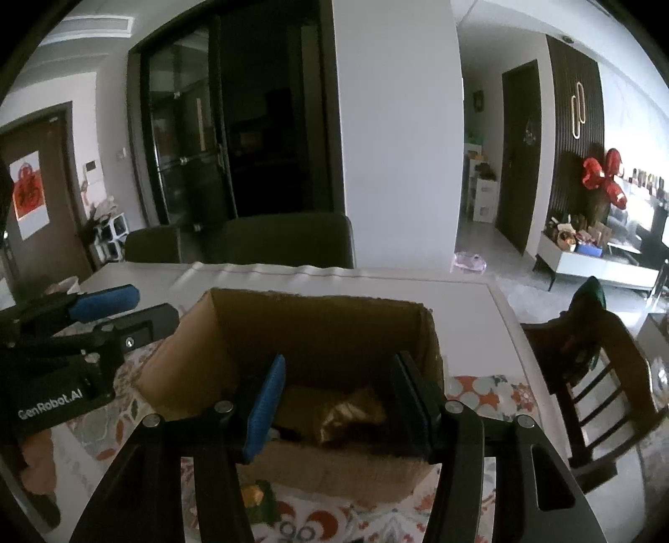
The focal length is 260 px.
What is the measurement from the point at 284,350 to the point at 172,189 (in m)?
1.867

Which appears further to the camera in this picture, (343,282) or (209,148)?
(209,148)

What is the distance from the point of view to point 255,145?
1.312 metres

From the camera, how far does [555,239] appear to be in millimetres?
1522

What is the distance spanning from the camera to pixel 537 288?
1687 millimetres

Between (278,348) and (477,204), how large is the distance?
3396 mm

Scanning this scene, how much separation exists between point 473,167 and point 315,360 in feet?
12.041

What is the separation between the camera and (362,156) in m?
1.117

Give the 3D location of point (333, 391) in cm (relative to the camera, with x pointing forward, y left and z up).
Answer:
(30.7, 0.6, -13.1)

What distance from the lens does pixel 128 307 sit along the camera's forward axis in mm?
147

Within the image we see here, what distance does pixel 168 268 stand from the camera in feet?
2.225

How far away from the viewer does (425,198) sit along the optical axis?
1.181m

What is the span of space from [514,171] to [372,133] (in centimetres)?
228.8

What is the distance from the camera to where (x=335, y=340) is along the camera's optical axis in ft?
0.853

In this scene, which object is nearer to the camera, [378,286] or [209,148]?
[378,286]

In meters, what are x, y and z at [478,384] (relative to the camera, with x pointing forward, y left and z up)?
(0.301, -0.194, -0.134)

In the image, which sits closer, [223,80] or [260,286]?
[260,286]
